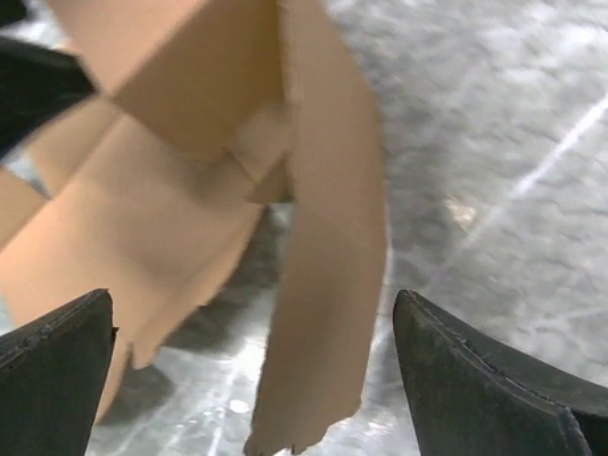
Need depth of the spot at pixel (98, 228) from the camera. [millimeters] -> 271 millimeters
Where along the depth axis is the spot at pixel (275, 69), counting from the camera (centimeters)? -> 16.4 centimeters
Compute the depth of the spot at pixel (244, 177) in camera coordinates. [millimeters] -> 238 millimeters
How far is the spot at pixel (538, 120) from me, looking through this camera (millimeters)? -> 191 millimeters
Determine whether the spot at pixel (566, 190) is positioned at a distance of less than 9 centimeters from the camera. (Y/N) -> N
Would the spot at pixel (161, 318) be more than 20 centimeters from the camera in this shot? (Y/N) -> Y
